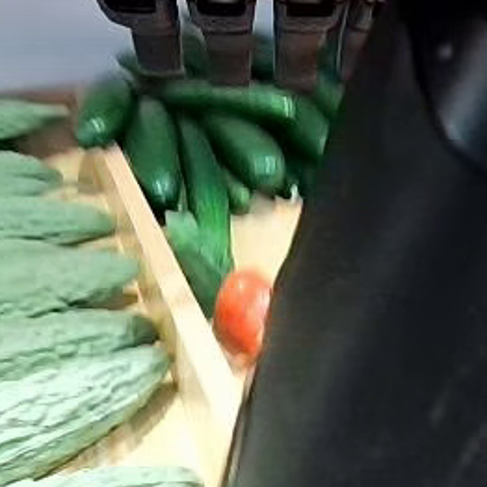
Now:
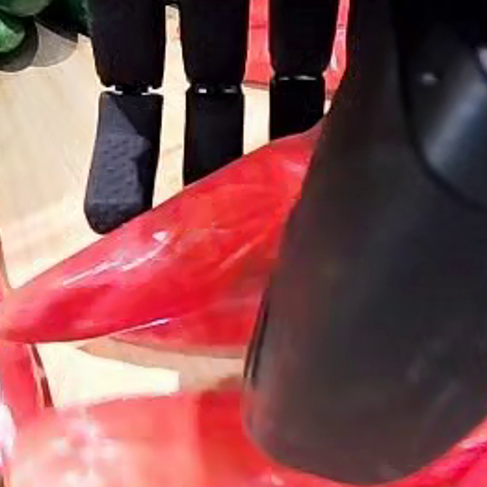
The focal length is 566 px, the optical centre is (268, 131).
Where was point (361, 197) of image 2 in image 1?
on the gripper
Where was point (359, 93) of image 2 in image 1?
on the gripper
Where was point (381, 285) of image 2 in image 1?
on the gripper
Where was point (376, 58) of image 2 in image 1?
on the gripper
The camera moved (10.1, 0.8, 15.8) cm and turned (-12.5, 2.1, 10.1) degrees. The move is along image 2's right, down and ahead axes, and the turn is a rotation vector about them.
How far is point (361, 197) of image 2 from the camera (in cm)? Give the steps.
In image 1: it moves with the camera, so can't triangulate
Depth ~ 6.5 cm
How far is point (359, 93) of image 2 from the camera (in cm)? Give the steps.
In image 1: it moves with the camera, so can't triangulate
Depth ~ 6.3 cm
